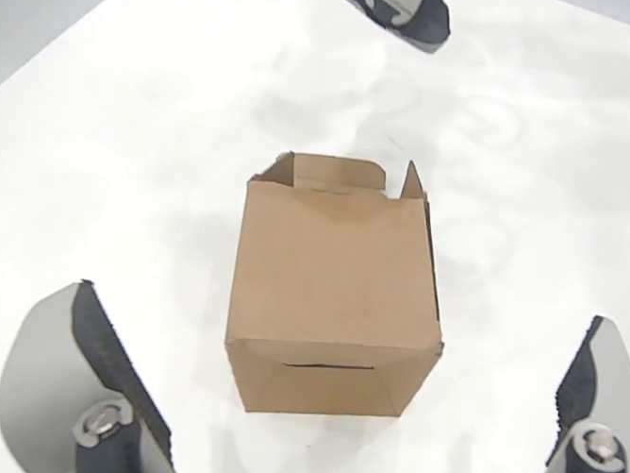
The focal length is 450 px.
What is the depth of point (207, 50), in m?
0.374
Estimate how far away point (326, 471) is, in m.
0.217
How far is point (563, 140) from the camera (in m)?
0.384
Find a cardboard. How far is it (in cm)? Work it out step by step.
Position in the image: (333, 319)
Edges: (232, 280), (435, 289)
Apparent size = √((435 − 232)² + (289 − 280)²) = 203 px
Actual size ≈ 8.0 cm
Distance from the camera = focal length × actual size / apparent size = 450 × 8.0 / 203 = 17.7 cm
